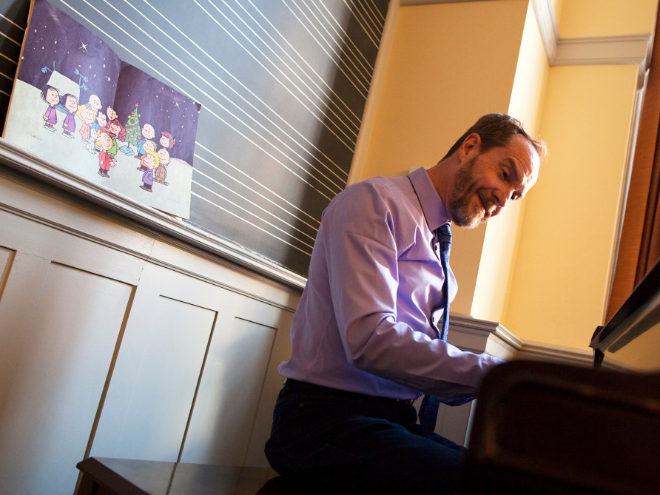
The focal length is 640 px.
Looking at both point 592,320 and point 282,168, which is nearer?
point 282,168

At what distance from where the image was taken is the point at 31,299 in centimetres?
125

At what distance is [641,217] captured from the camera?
8.35 feet

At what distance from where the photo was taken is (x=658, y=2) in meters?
2.77

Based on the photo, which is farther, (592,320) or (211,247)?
(592,320)

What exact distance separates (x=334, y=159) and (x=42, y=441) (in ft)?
4.56

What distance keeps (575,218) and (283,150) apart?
1346 mm

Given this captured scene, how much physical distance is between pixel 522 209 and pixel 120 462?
2.09m

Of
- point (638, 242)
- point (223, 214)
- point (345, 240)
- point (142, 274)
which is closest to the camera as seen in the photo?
point (345, 240)

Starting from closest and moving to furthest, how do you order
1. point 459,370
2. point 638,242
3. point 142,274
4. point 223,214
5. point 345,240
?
1. point 459,370
2. point 345,240
3. point 142,274
4. point 223,214
5. point 638,242

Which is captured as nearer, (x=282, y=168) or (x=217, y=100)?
(x=217, y=100)

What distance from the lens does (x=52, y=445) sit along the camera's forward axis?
134 cm

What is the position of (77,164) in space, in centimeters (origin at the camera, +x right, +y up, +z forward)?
(-50, 17, 131)

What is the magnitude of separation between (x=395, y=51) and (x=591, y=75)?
88 centimetres

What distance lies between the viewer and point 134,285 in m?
1.46

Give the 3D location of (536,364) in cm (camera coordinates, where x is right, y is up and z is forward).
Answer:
(18, -10, 56)

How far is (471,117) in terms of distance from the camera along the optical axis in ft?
7.90

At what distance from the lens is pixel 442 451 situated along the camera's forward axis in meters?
1.06

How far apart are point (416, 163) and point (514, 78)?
0.48 meters

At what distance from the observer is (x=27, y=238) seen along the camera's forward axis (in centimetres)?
122

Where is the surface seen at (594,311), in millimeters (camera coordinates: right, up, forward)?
(1051, -256, 2522)

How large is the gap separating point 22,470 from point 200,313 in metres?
0.54

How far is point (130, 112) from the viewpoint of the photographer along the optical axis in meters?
1.44
